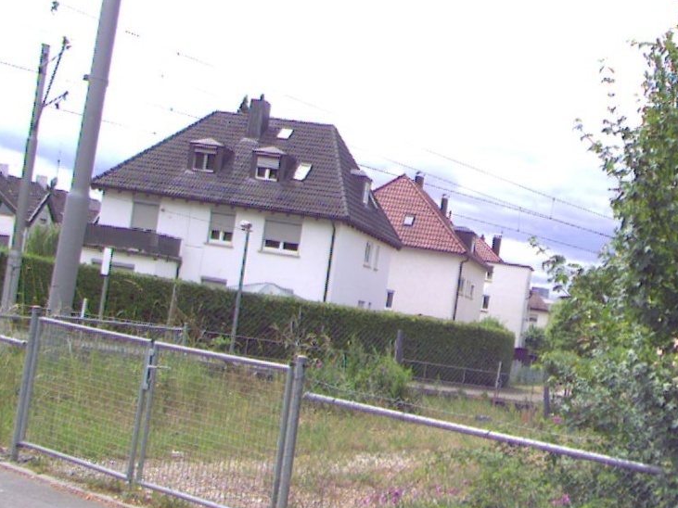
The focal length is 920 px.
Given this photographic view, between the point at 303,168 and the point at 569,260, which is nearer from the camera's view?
the point at 569,260

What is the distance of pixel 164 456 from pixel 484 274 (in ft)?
189

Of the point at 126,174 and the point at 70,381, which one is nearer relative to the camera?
the point at 70,381

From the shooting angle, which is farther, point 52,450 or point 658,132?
point 52,450

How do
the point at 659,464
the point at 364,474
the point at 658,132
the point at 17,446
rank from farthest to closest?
the point at 364,474, the point at 17,446, the point at 658,132, the point at 659,464

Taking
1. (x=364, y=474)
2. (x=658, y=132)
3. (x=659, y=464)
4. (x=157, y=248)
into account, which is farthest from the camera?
(x=157, y=248)

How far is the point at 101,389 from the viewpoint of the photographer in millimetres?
10384

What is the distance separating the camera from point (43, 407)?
9.63 m

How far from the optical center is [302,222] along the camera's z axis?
4184 cm

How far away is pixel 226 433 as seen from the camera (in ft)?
31.9

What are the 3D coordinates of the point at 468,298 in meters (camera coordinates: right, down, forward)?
(8.59, 2.79, 59.80)

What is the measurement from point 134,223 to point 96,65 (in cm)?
3045

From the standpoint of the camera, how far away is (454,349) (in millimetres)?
33896

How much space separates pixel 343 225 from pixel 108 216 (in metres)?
10.9

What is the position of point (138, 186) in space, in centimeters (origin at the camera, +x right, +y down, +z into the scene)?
(-878, -281, 4417)

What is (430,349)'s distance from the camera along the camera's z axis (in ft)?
110

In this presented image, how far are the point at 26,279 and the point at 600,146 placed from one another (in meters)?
25.4

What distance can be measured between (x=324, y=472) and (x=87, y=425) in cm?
239

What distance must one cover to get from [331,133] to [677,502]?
42.6 metres

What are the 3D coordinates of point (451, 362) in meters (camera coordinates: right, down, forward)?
(4.21, 3.92, 33.92)

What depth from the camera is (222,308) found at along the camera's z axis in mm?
30260

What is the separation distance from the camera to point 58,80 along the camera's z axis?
741 inches

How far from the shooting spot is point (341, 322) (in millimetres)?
32013
